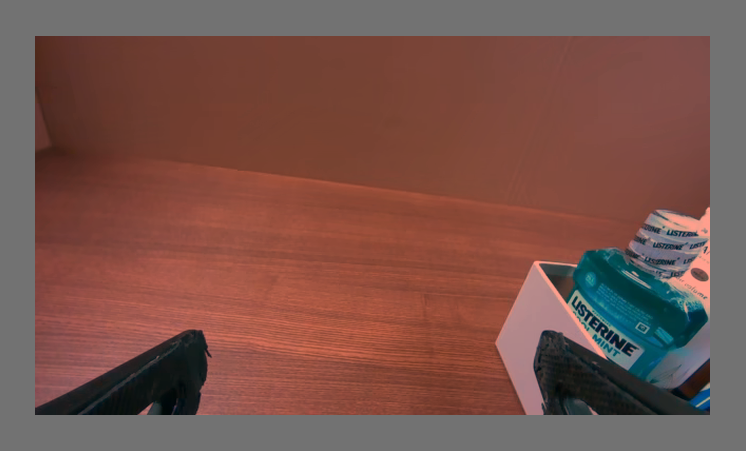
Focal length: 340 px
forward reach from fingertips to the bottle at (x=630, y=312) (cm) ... 10.3
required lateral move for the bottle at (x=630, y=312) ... right
